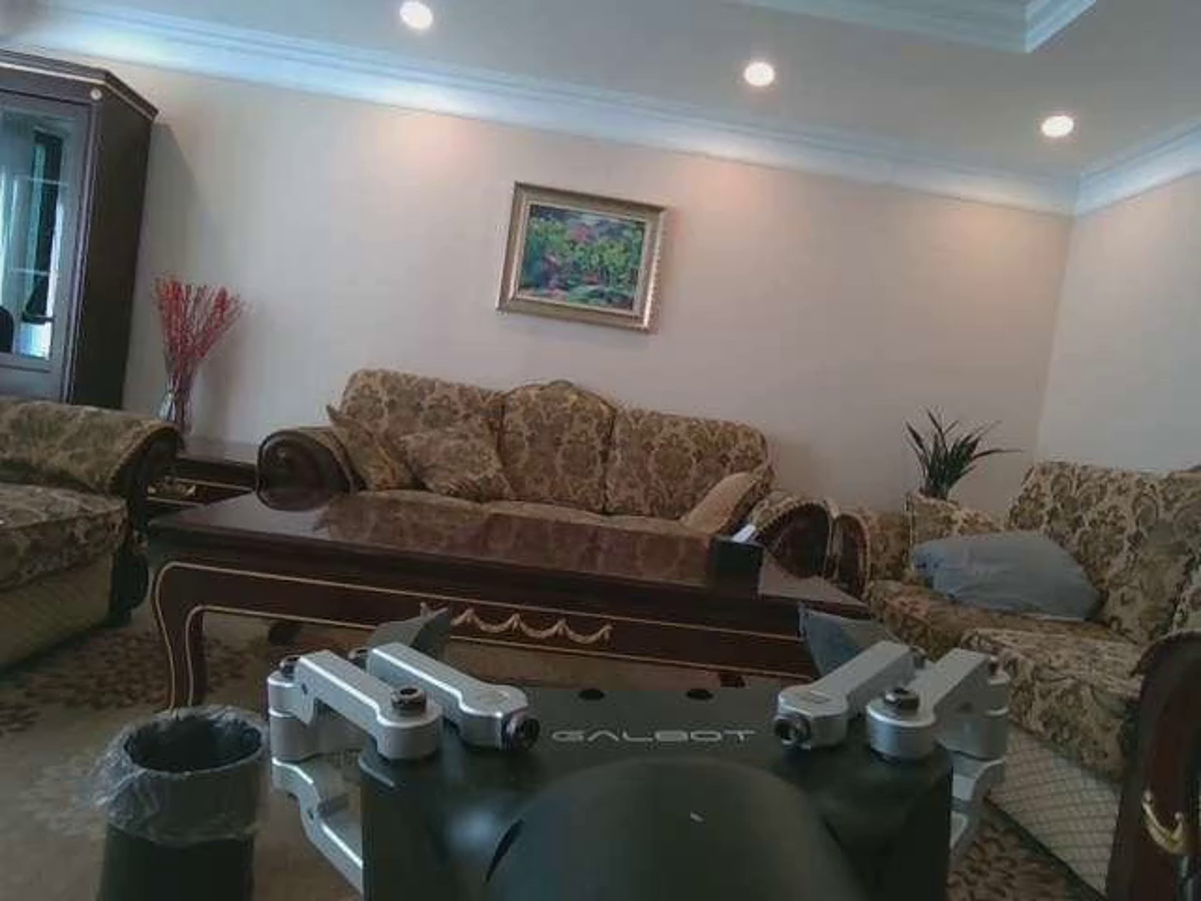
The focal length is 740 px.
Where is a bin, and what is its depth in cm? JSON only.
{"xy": [179, 789], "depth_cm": 105.8}
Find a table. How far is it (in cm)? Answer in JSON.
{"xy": [490, 564], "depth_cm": 169.5}
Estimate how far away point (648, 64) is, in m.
3.38
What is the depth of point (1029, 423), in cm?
391.5
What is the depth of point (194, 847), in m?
1.08
